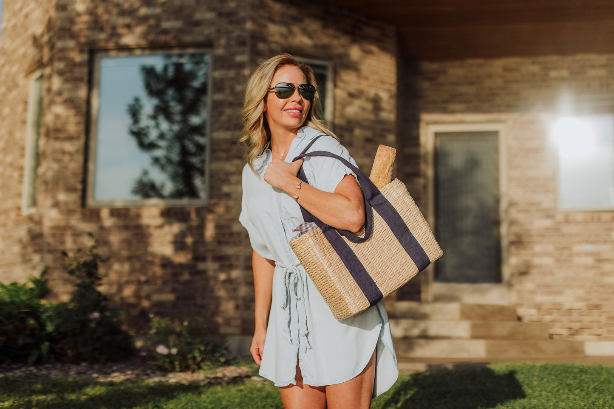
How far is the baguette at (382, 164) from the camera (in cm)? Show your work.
Endpoints: (389, 146), (377, 188)
Physical span: about 15.9 cm
Span in the image = sqrt((389 - 377)^2 + (188 - 146)^2) = 44 px
Focal length: about 520 px
Depth = focal length * physical span / span in the image = 520 * 15.9 / 44 = 187.9 cm
